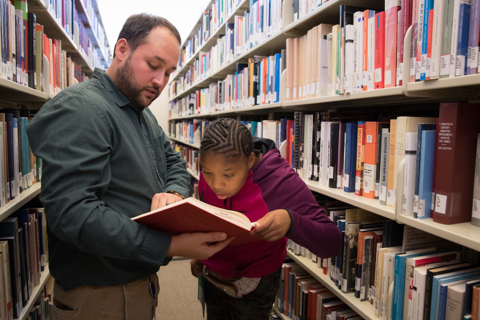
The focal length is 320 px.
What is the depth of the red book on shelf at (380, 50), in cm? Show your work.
Opposite edges: (380, 12), (379, 88)
Physical span ≈ 27.0 cm
Span in the image = √((380 - 379)² + (88 - 12)²) = 76 px
Distance from the camera = focal length × physical span / span in the image = 320 × 27.0 / 76 = 113.7 cm
